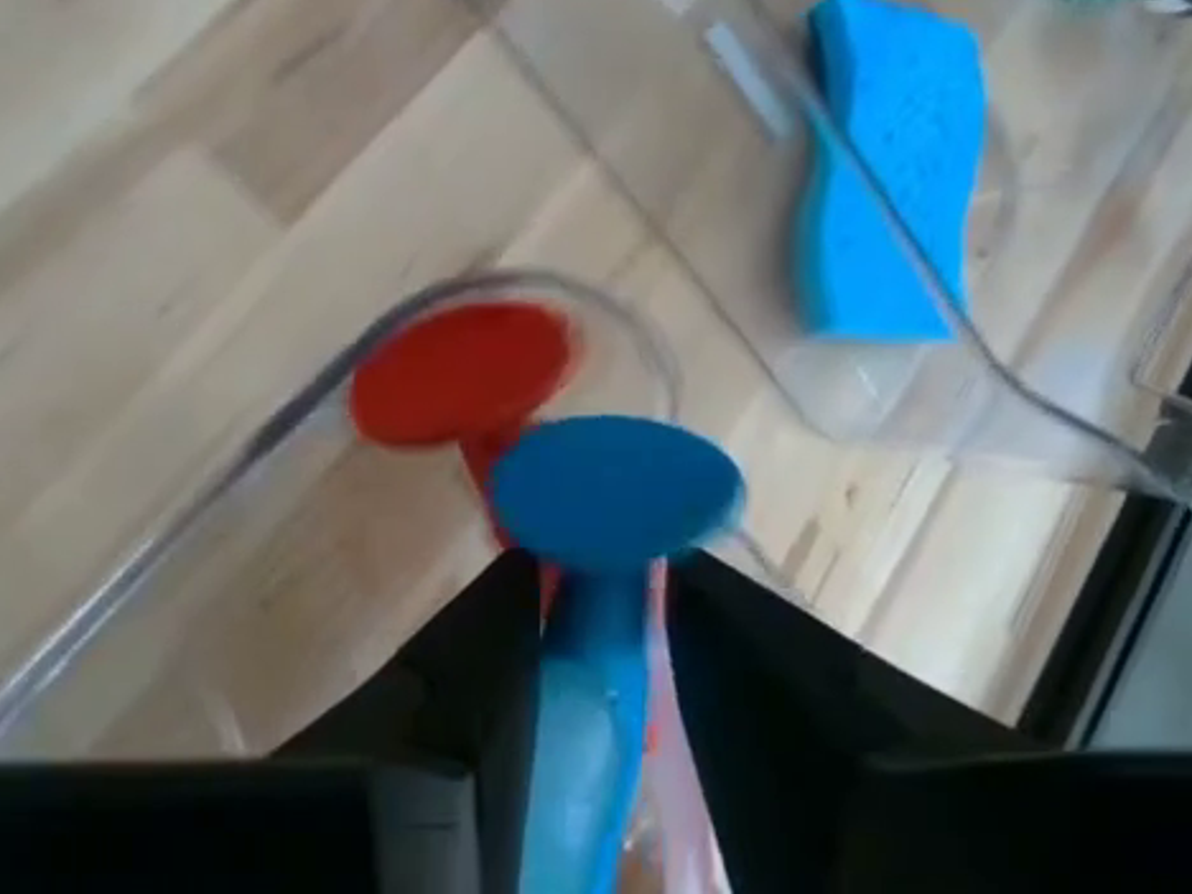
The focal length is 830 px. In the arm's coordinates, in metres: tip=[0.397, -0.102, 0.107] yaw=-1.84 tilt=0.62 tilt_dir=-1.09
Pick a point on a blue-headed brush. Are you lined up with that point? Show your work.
Blue-headed brush: pixel (602, 497)
Spot straight below the gripper: (371, 528)
Offset right in the image: about -0.009 m (measured parallel to the ground, though from here the point appears right of the landing spot)
Offset up in the image: about 0.011 m
Image right, in the arm's axes = (cos(yaw), sin(yaw)) = (cos(-1.84), sin(-1.84)) = (-0.266, -0.964)
Image up, in the arm's axes = (-sin(yaw), cos(yaw)) = (0.964, -0.266)
Move = offset right * image right + offset up * image up = -0.009 * (-0.266, -0.964) + 0.011 * (0.964, -0.266) = (0.013, 0.006) m
Target = tip + move = (0.397, -0.102) + (0.013, 0.006) = (0.410, -0.096) m
Distance to move = sqrt(0.013^2 + 0.006^2) = 0.014 m
Lined up (within 0.02 m)? 0.014 < 0.02, so yes
